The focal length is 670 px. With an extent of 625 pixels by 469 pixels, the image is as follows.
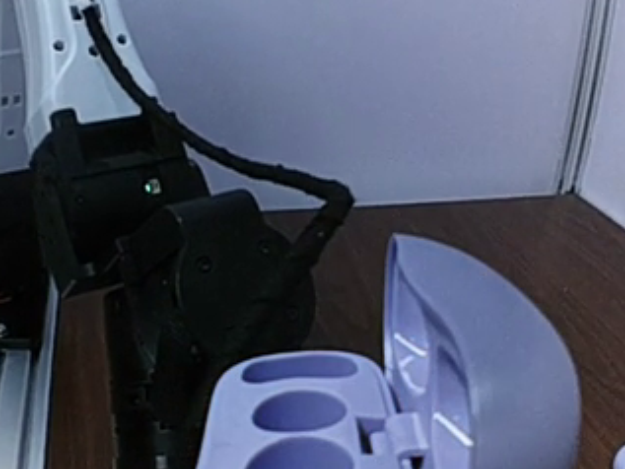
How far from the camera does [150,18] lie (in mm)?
716

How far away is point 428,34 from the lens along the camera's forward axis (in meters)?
0.815

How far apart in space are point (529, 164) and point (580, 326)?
38.1 centimetres

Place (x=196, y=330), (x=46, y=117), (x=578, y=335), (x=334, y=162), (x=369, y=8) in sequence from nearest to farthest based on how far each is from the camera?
1. (x=196, y=330)
2. (x=46, y=117)
3. (x=578, y=335)
4. (x=369, y=8)
5. (x=334, y=162)

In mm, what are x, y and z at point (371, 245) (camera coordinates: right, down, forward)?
(66, 12, 748)

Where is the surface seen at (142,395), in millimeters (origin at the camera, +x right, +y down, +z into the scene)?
(-73, 71, 280)

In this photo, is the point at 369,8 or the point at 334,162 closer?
the point at 369,8

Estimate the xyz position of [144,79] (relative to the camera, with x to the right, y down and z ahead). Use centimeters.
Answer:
(-8.3, -7.6, 31.9)

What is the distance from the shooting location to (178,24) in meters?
0.727

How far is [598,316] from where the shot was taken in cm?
64.2

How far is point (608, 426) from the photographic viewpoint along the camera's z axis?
495 millimetres

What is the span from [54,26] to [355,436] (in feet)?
0.899

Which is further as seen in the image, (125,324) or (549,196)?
(549,196)

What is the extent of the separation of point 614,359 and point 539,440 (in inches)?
22.50

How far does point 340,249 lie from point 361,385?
25.06 inches

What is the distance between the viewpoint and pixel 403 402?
0.097m

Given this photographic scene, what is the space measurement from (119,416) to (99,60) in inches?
6.62

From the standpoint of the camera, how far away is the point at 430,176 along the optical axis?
910 millimetres

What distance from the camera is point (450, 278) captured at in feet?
0.297

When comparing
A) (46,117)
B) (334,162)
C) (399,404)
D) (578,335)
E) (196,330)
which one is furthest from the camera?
(334,162)

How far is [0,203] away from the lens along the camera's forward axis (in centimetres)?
51.8

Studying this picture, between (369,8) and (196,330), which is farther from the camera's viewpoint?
(369,8)
